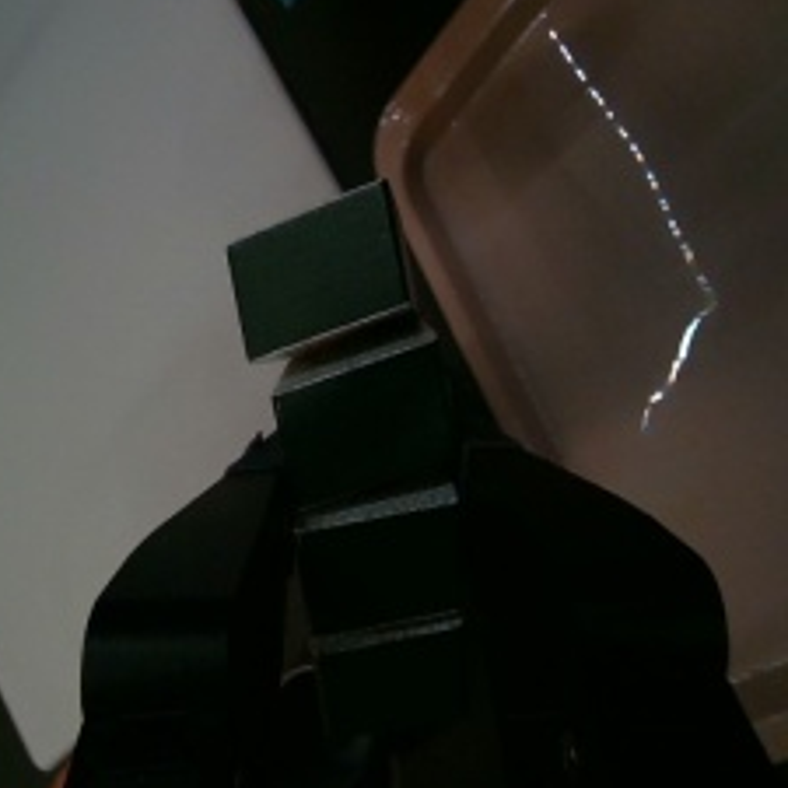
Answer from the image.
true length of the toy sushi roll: 1.4 inches
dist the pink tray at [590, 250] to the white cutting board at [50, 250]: 9.7 inches
